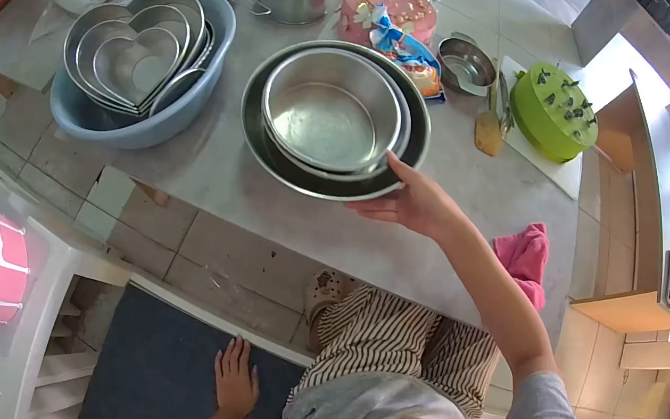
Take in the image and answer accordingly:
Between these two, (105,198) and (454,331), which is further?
(105,198)

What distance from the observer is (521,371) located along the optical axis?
0.314 m

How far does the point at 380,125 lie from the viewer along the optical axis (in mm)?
461

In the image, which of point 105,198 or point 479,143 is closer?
point 479,143

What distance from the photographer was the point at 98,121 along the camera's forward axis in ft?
1.348

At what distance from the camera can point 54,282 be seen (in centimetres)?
32.3

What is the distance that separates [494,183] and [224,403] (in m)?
0.617

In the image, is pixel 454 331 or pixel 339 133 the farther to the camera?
pixel 454 331

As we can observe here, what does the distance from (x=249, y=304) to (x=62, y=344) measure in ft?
2.074

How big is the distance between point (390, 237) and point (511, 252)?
21.1cm

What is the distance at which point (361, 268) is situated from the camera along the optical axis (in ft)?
1.441

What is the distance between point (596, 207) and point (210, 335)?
174.4 cm

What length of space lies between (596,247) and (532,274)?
45.47 inches

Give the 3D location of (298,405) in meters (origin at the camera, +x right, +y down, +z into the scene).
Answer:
(-0.048, 0.285, 0.413)

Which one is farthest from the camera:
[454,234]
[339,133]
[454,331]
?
[454,331]

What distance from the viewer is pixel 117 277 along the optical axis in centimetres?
51.4

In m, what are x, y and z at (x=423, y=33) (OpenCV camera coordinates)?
(0.166, -0.318, 0.520)

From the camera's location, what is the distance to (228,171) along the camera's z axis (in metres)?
0.457

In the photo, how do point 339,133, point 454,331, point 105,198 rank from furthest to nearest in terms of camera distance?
point 105,198
point 454,331
point 339,133

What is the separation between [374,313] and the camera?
0.530 m

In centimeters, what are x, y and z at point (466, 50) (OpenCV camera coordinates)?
(26.2, -31.1, 55.1)

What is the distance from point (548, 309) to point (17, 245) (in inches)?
34.78

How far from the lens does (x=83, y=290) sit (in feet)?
2.389
